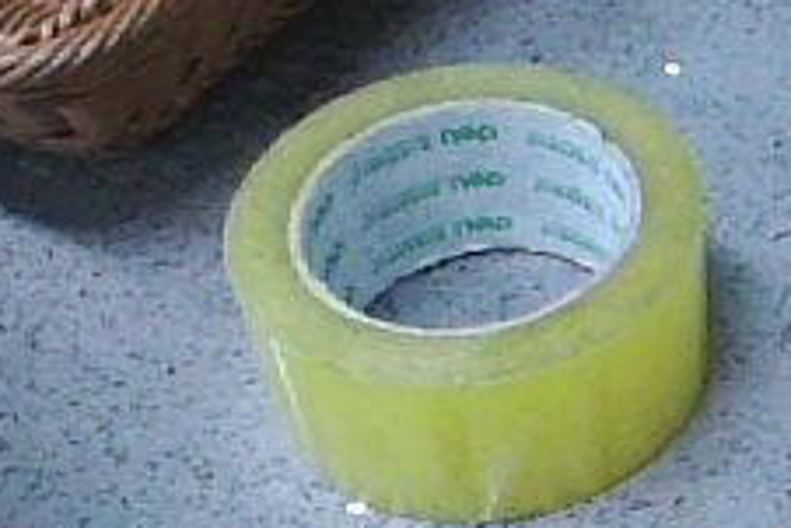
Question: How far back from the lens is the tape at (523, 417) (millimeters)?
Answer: Approximately 377 mm.

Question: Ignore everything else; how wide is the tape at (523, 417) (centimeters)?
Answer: Roughly 11 cm.

